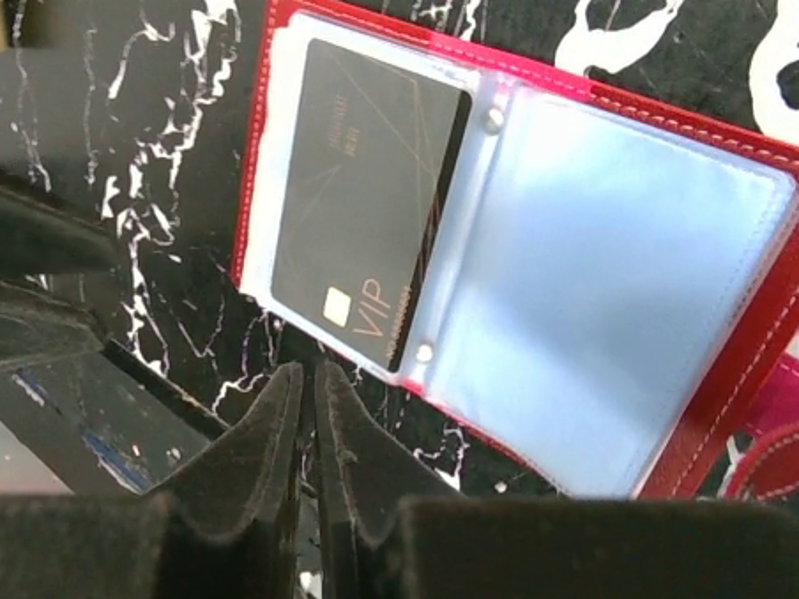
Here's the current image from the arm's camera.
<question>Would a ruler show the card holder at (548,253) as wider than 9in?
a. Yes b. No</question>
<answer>b. No</answer>
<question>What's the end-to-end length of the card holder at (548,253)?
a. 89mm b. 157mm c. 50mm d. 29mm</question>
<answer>b. 157mm</answer>
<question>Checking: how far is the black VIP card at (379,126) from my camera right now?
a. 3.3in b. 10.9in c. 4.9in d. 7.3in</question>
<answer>d. 7.3in</answer>
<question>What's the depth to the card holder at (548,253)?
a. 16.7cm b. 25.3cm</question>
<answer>a. 16.7cm</answer>
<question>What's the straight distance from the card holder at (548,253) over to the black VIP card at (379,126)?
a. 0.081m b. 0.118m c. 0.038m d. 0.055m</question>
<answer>d. 0.055m</answer>
